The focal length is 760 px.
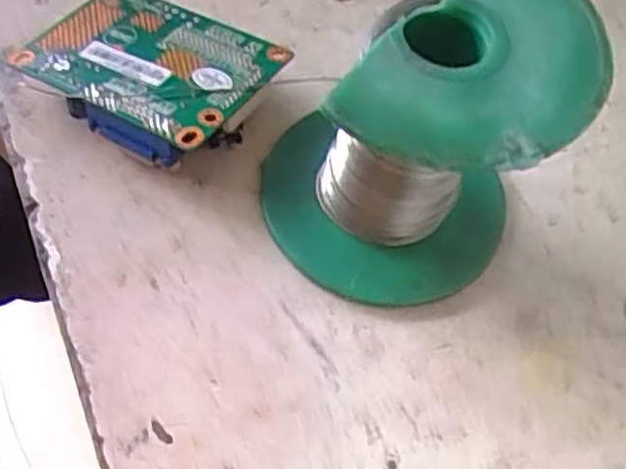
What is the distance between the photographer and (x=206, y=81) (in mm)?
221

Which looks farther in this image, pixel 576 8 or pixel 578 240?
pixel 578 240

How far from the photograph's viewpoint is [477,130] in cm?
16.2

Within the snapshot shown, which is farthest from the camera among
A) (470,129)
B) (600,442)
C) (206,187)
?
(206,187)

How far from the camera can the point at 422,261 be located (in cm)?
21.7

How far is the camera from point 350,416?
19.5cm

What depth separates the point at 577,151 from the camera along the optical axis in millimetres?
242

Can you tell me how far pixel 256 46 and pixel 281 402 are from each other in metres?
0.108

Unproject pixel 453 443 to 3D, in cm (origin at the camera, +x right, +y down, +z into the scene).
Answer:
(3.5, 5.3, 19.5)

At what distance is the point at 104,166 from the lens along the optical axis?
0.726ft

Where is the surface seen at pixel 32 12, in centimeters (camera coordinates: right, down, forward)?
(-9.2, -7.3, 24.6)

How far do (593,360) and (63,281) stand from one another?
144 millimetres

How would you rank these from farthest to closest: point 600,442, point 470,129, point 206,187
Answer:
point 206,187 → point 600,442 → point 470,129

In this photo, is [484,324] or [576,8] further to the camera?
[484,324]

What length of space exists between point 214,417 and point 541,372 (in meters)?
0.087

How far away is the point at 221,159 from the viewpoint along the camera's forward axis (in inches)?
8.98

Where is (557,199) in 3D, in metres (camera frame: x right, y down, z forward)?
(0.070, -0.010, 0.232)

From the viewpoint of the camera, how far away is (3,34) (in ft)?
0.784

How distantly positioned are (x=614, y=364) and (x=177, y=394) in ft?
0.383

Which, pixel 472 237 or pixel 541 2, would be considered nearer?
pixel 541 2

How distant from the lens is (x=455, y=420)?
0.197 meters

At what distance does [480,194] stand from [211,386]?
9.4 cm
